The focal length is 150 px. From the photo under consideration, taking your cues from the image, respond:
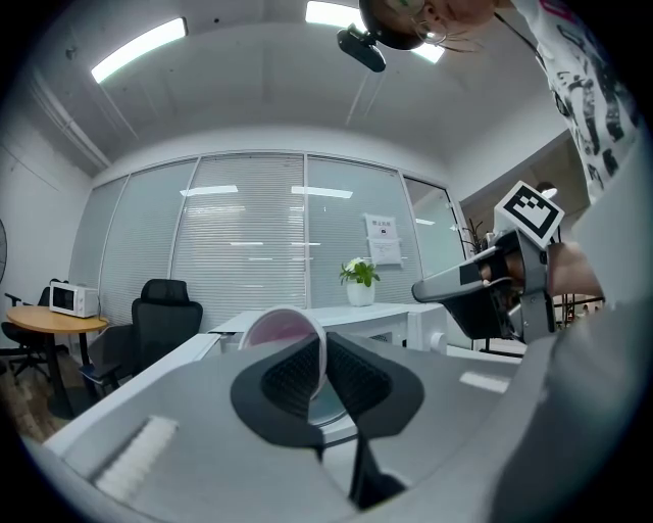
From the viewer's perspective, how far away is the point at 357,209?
1.356 meters

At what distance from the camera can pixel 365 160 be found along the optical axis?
1.499 m

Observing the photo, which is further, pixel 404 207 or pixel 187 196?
pixel 404 207

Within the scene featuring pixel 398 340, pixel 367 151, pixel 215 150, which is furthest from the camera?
pixel 367 151

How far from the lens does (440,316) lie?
0.269m

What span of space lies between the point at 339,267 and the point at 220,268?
884mm

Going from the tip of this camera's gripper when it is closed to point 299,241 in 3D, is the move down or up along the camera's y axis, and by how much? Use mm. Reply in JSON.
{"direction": "up", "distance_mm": 183}

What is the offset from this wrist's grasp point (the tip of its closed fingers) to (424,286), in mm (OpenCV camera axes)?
(104, -22, 41)

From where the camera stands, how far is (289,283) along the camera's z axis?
1.076 m

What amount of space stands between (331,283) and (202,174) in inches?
59.84

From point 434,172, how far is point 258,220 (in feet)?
8.248

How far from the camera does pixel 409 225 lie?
4.822 feet

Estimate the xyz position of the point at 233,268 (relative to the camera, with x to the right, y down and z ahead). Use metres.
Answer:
(-0.647, 0.070, 1.007)

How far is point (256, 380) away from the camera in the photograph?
1.95 inches

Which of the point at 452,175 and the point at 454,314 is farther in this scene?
the point at 452,175

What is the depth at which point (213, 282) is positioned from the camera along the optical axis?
0.951 metres

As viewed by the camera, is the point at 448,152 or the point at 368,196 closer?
the point at 368,196

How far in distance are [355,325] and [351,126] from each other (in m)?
2.349

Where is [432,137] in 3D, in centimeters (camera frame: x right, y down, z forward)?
(205.2, -229.2, 209.0)

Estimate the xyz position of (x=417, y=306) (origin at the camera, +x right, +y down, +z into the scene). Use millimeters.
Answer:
(214, 110, 309)

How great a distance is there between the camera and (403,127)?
1.932m

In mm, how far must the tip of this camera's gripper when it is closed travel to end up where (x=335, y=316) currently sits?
208

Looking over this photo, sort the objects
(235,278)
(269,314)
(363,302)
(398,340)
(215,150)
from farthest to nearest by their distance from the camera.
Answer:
(215,150), (235,278), (363,302), (398,340), (269,314)

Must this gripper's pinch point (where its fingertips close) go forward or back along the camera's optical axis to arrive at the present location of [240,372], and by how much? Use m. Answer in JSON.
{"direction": "back", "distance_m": 0.057}

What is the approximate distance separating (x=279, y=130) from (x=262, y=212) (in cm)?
107.6

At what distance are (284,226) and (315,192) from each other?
0.432 metres

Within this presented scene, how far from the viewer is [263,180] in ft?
3.984
